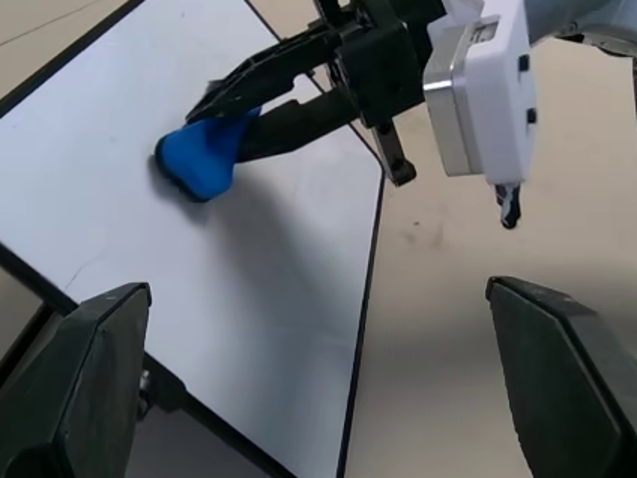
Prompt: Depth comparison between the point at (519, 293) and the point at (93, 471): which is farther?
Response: The point at (519, 293)

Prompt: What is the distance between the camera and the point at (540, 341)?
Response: 9.9 cm

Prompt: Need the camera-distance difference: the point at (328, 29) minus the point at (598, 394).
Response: 18.4 cm

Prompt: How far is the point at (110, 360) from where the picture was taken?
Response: 9.2 cm

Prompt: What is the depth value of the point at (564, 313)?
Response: 9.5 cm

